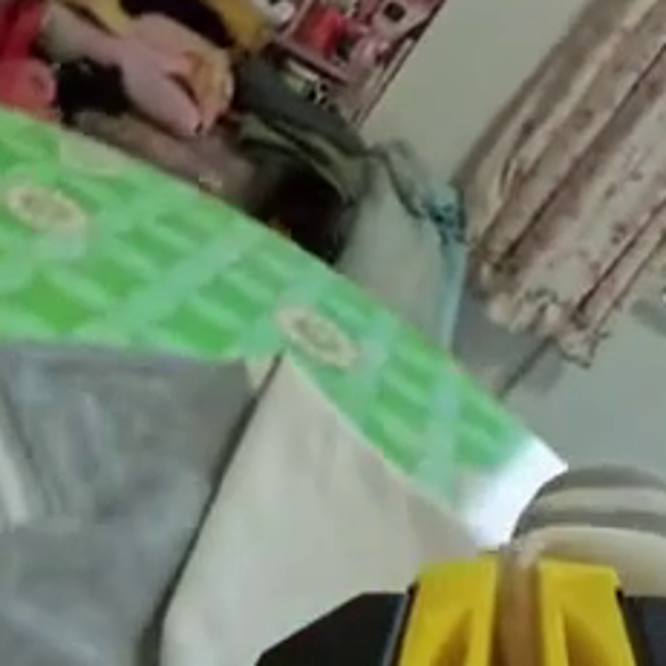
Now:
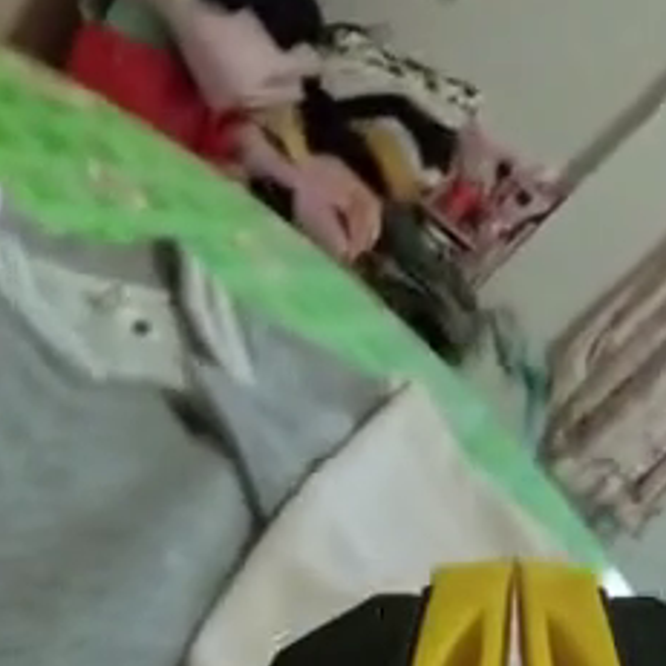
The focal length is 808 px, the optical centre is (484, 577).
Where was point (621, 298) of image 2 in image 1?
[525, 106]
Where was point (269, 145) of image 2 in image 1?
[77, 18]
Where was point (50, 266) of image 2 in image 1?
out of view
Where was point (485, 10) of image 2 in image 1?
out of view
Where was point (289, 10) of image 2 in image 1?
out of view
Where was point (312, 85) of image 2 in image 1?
out of view
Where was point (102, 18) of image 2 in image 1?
out of view
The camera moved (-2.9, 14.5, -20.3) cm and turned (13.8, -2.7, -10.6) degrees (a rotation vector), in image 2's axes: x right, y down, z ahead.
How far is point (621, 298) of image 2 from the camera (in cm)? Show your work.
In image 1: (525, 106)
Lens distortion: too large to triangulate
Depth by eye ≈ 231.0 cm
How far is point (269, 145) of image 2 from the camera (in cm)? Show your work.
In image 1: (77, 18)
Lens distortion: too large to triangulate
Depth by eye ≈ 169.8 cm
